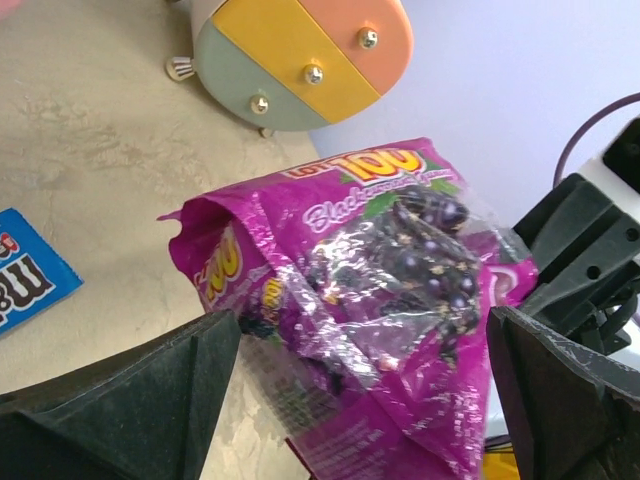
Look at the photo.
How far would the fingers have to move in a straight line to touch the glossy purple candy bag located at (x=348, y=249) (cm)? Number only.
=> 2.6
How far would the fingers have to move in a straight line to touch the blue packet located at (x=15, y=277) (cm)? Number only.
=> 24.2
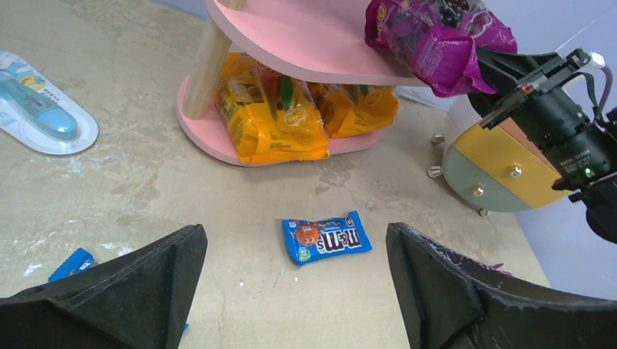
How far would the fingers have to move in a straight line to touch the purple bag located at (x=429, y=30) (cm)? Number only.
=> 27.6
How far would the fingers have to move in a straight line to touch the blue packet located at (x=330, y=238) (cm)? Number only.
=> 28.7
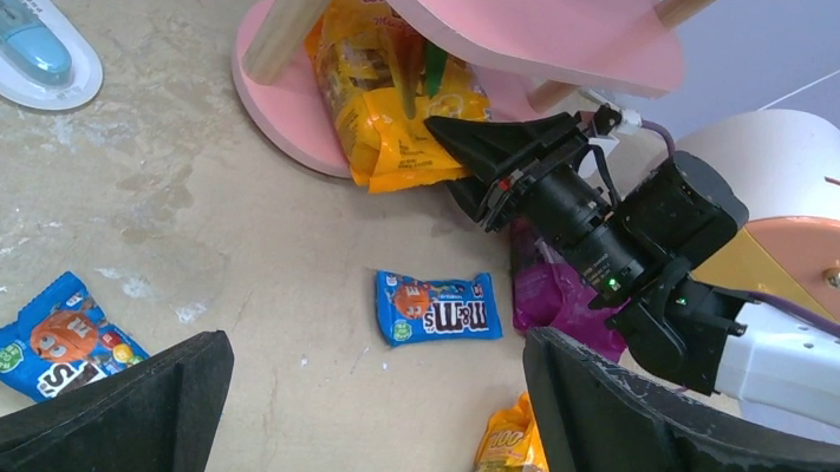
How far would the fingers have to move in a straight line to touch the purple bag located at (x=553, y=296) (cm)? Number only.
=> 36.5
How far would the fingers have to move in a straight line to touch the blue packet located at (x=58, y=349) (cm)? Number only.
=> 22.1
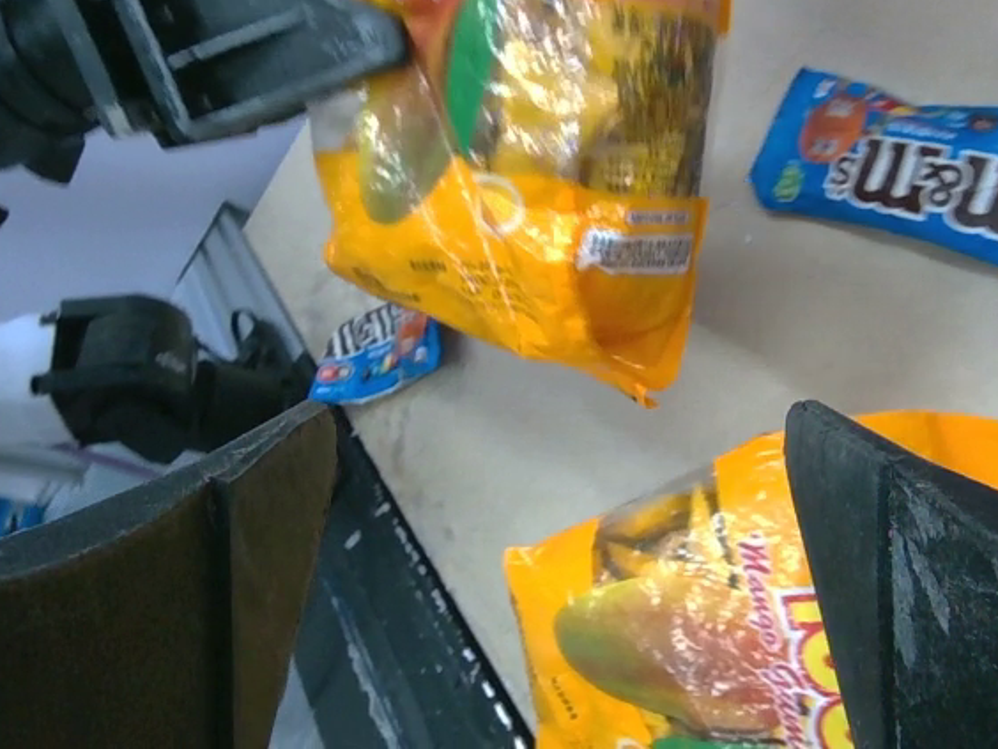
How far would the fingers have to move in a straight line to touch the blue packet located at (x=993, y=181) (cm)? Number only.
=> 19.8
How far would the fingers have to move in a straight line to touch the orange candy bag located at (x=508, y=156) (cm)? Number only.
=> 9.9
